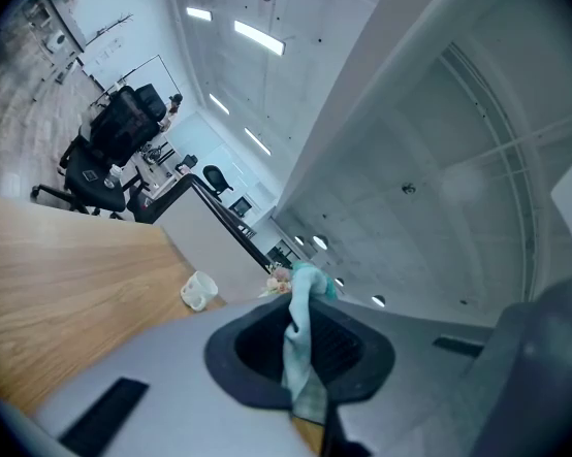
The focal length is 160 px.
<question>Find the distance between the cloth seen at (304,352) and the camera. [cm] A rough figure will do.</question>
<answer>Roughly 8 centimeters.</answer>
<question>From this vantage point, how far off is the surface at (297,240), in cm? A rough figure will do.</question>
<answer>Depth: 610 centimeters.</answer>
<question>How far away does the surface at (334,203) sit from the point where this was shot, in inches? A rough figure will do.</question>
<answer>Around 180 inches.</answer>
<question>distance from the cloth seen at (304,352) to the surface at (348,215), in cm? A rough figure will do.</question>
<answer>~477 centimeters</answer>
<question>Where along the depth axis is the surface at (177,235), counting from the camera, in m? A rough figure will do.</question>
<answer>The surface at (177,235) sits about 0.63 meters away.</answer>
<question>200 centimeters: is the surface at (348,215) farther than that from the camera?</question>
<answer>Yes.</answer>
